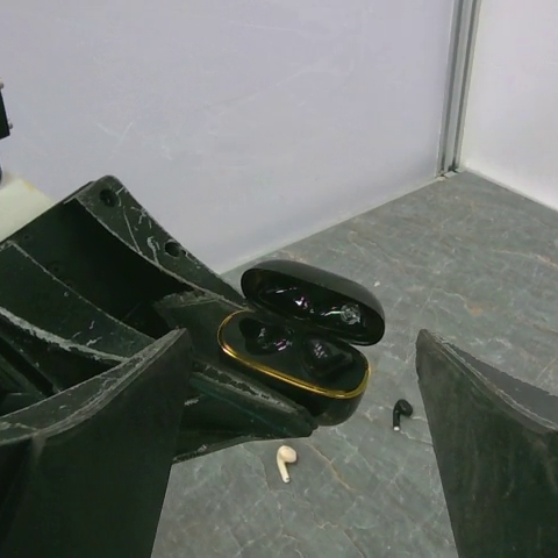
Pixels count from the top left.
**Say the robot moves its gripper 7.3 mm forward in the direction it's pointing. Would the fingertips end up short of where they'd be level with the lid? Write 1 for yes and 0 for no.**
1

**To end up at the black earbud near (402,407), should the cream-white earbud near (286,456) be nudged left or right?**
Right

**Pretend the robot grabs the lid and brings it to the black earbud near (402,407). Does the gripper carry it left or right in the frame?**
Right

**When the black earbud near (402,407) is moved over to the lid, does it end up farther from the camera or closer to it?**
Closer

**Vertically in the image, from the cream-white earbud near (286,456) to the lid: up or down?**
Up

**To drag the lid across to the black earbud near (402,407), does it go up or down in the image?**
Down

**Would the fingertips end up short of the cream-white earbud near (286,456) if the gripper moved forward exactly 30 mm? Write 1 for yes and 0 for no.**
1

